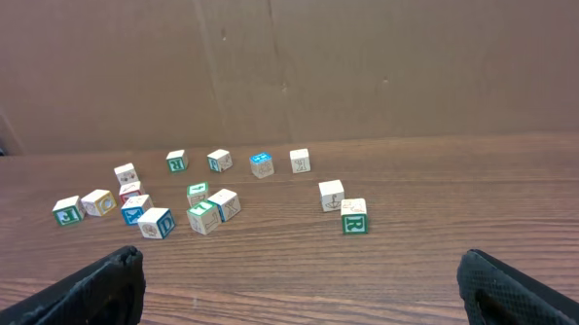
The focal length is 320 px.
**Question:** If objects are stored in an array ordered by image column, with index 0 at the left, which gets index 0: the small white-sided wooden cube @ x=332, y=189 or the blue-marked cube @ x=139, y=203?
**Answer:** the blue-marked cube

**Question:** Which of the teal-lettered cube @ x=353, y=206 or the blue-marked cube @ x=139, y=203 would a right-to-left scan of the image pass over second?
**Answer:** the blue-marked cube

**Question:** Is nudging the teal-lettered cube @ x=353, y=206 to the left in the camera frame the way to close the gap between it and the gripper?
**Answer:** yes

